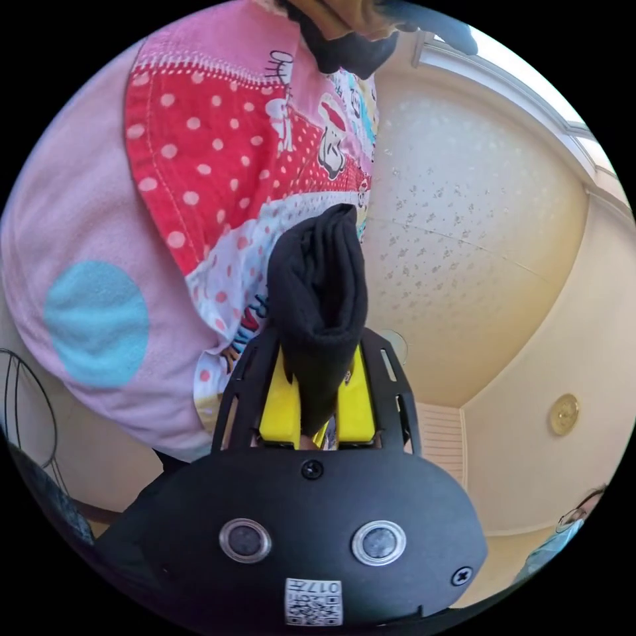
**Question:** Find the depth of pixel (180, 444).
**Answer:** 14.1cm.

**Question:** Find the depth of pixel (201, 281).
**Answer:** 10.5cm.

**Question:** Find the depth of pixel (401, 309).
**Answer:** 187.9cm.

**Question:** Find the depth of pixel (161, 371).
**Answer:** 10.4cm.

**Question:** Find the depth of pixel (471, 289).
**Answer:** 150.1cm.

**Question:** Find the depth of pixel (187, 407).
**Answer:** 13.3cm.

